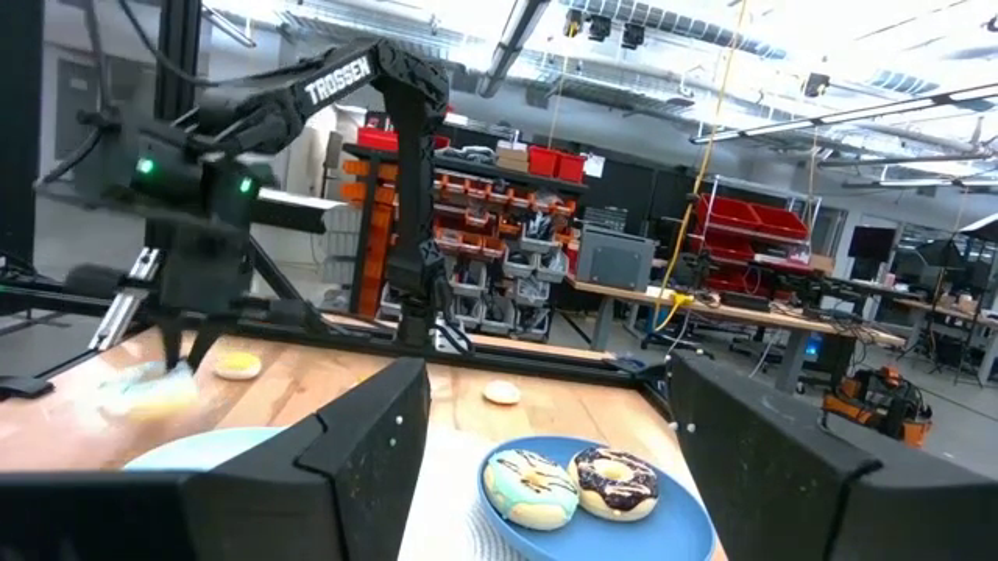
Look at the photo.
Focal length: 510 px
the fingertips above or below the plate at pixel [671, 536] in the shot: above
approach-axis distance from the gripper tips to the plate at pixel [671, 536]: 8.4 in
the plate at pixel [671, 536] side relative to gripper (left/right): right
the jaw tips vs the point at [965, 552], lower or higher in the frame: higher
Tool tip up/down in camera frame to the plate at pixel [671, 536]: down
